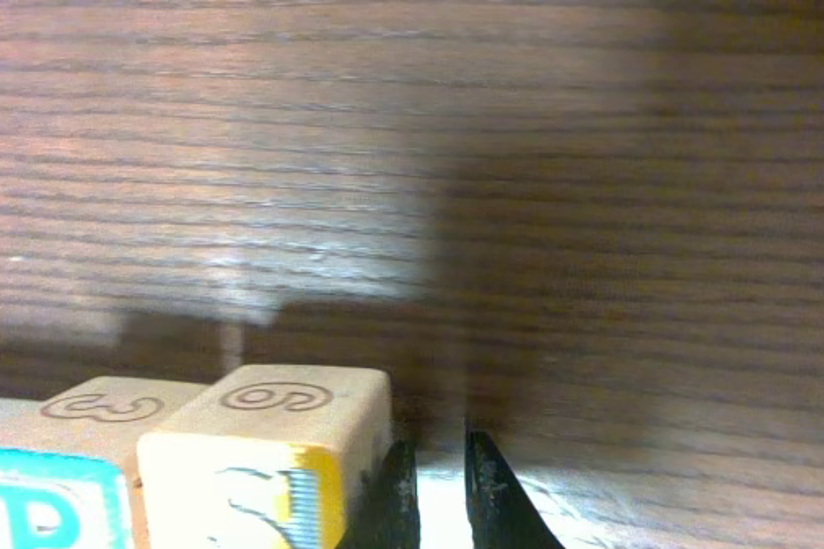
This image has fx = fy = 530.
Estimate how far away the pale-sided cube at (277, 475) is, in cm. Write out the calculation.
True size ≈ 3.3 cm
Edge pixels: (142, 475), (367, 475)
Size in the image = 367 − 142 = 225 px
Distance from the camera = focal length × true size ÷ size in the image = 530 × 3.3 ÷ 225 = 7.8 cm
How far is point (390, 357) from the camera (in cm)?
9.8
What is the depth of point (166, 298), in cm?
10.3
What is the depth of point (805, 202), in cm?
8.3
